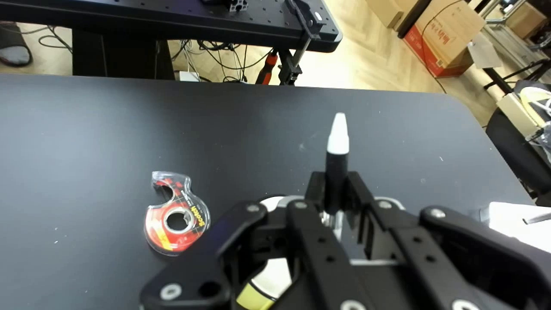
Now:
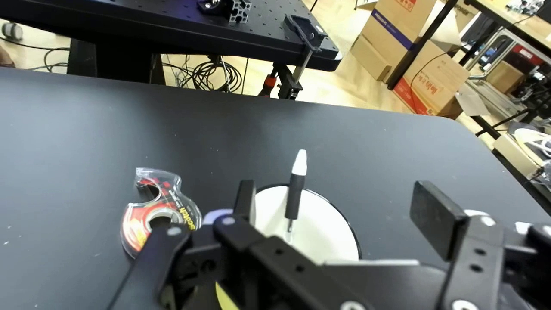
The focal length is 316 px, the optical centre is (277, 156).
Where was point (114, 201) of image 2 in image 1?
[135, 201]
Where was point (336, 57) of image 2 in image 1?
[336, 40]
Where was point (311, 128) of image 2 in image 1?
[308, 116]
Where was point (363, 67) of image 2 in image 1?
[374, 13]
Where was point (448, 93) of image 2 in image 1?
[461, 43]
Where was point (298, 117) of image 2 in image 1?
[296, 104]
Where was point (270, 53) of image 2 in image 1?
[270, 40]
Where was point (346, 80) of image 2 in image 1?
[355, 29]
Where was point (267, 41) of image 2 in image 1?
[267, 29]
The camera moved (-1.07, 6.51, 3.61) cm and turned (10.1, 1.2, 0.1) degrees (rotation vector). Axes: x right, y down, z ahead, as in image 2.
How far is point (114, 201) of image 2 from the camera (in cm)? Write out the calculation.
In image 1: (135, 201)
Lens distortion: small
With the camera's turn undone = (135, 201) rotated by (-10.1, -1.2, -0.1) degrees = (121, 261)
Shift in y = 261 - 201 = 60 px
Pixels from centre = 261 - 156 = 105 px
Depth = (focal length × move down - pixels from centre × move ahead) / shift = (316 × 6.51 - 105 × 3.61) / 60 = (2057.16 - 379.05) / 60 = 1678.11 / 60 = 28.0 cm
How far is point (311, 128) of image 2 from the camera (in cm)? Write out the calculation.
In image 1: (308, 116)
Lens distortion: small
With the camera's turn undone = (308, 116) rotated by (-10.1, -1.2, -0.1) degrees = (301, 172)
Shift in y = 172 - 128 = 44 px
Pixels from centre = 172 - 156 = 16 px
Depth = (focal length × move down - pixels from centre × move ahead) / shift = (316 × 6.51 - 16 × 3.61) / 44 = (2057.16 - 57.76) / 44 = 1999.4 / 44 = 45.4 cm
